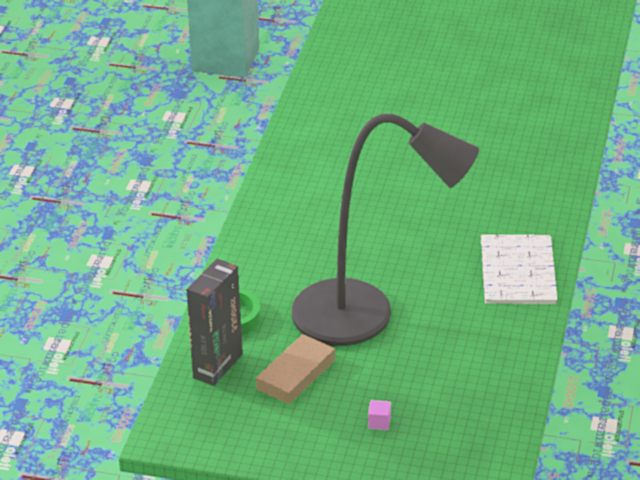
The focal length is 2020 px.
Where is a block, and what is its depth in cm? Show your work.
Location: (379, 415)
Endpoints: (378, 428), (380, 401)
Size in the image = √((380 − 378)² + (428 − 401)²) = 27 px
Physical size ≈ 4.1 cm
Distance from the camera = focal length × physical size / size in the image = 2020 × 4.1 / 27 = 306.7 cm
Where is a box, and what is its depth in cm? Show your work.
Location: (295, 369)
Endpoints: (281, 354), (310, 383)
Size in the image = √((310 − 281)² + (383 − 354)²) = 41 px
Physical size ≈ 6.8 cm
Distance from the camera = focal length × physical size / size in the image = 2020 × 6.8 / 41 = 335.0 cm
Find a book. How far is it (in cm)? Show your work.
Location: (518, 269)
Endpoints: (483, 269), (553, 269)
Size in the image = 553 − 483 = 70 px
Physical size ≈ 11.6 cm
Distance from the camera = focal length × physical size / size in the image = 2020 × 11.6 / 70 = 334.7 cm
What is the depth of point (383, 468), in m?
2.994
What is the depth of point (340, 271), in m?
3.207
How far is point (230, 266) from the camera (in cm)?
308.7
